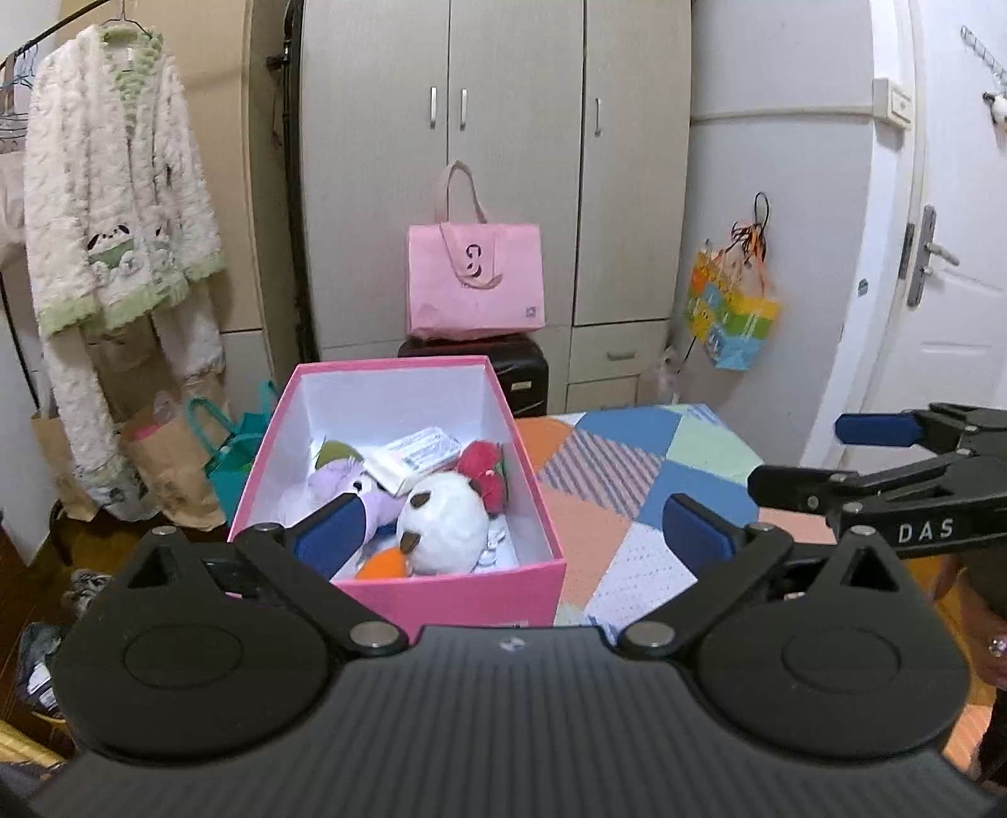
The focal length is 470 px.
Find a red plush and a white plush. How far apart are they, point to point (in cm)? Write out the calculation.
Red plush: at (480, 461), depth ≈ 40.9 cm
White plush: at (449, 521), depth ≈ 33.8 cm
Offset in the image plane ≈ 4.0 cm
Depth offset = 40.9 - 33.8 = 7.1 cm
Distance = √(offset in the image plane² + depth offset²) = √(4.0² + 7.1²) = 8.1 cm
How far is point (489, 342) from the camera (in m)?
1.15
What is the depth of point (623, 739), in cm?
4.0
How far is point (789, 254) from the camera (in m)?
0.89
